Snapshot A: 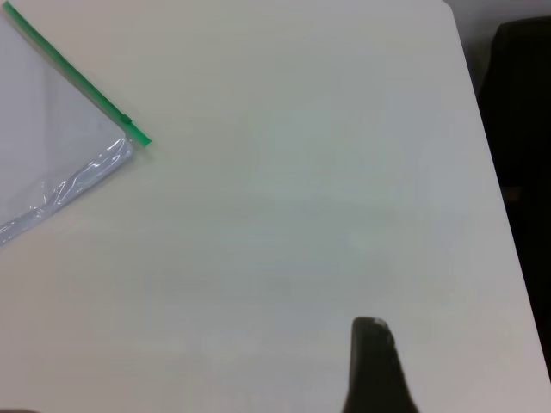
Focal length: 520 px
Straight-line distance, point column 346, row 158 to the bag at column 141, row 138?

22.2 centimetres

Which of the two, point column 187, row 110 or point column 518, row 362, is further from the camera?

point column 187, row 110

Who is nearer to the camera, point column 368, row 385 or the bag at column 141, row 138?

point column 368, row 385

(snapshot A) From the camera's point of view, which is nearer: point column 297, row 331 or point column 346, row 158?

point column 297, row 331

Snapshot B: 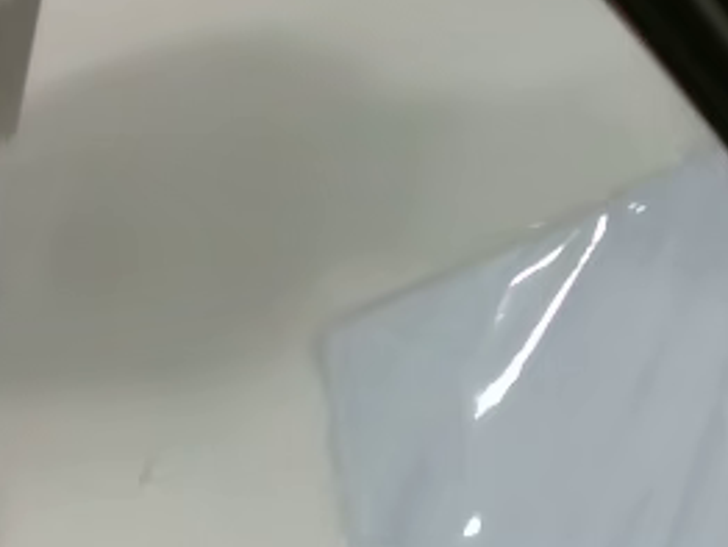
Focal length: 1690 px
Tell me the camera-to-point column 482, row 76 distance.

43.6 centimetres

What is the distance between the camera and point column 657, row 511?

33.2 centimetres

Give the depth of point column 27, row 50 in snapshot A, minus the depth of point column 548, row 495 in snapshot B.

26.6 centimetres

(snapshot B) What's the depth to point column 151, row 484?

40.4 centimetres

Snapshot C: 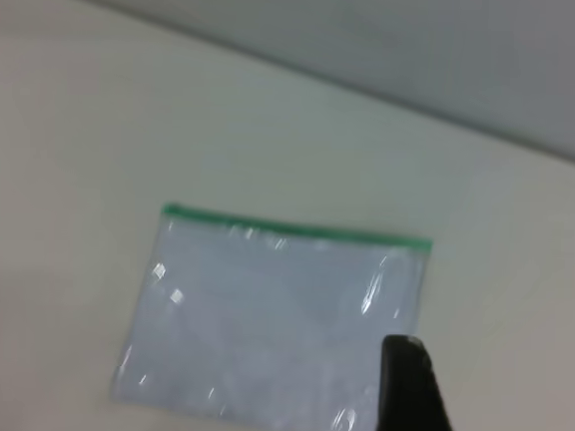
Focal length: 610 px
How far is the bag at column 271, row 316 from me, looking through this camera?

66.9 centimetres

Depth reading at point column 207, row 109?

77.5 centimetres

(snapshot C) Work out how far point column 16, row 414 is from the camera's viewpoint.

66.3 centimetres

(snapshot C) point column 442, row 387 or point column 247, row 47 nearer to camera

point column 442, row 387

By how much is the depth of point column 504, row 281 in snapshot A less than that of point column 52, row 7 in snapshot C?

34.7 centimetres

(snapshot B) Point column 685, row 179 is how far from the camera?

37.8 centimetres

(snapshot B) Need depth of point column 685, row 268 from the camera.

36.3 centimetres

